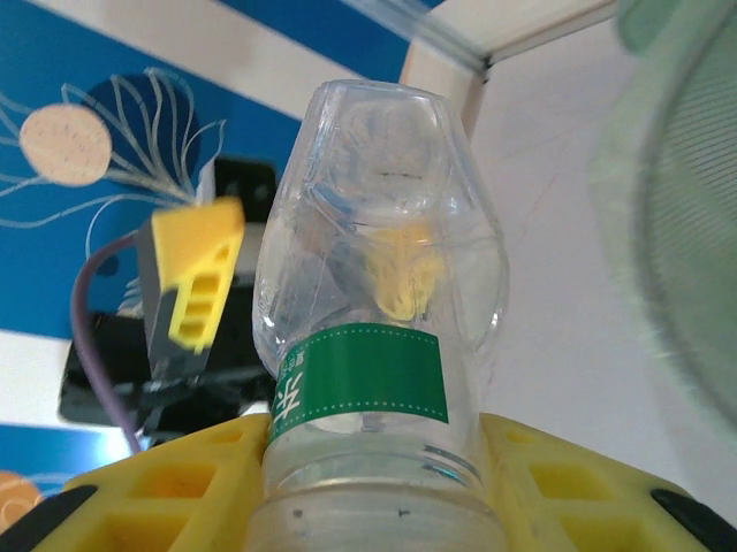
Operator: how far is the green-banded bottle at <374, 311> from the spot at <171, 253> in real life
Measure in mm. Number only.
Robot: 109
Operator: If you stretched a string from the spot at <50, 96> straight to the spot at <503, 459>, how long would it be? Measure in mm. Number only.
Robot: 708
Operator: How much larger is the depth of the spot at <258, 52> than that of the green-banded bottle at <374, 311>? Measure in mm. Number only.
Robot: 586
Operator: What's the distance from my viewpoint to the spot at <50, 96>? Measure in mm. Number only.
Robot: 573
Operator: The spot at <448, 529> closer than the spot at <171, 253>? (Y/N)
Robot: Y
